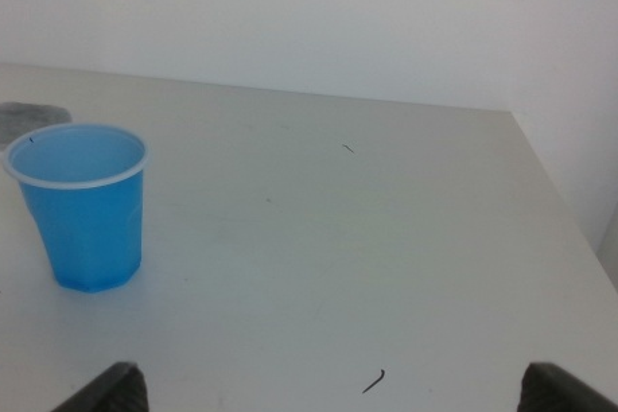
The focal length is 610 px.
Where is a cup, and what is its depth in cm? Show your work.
Pixel: (76, 162)
Endpoints: (75, 124), (75, 288)
Span in the image = 288 - 124 = 164 px
Physical span ≈ 9.3 cm
Distance from the camera = focal length * physical span / span in the image = 610 * 9.3 / 164 = 34.6 cm
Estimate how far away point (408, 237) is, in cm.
42.3
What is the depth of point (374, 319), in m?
0.35
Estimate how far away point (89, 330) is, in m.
0.32
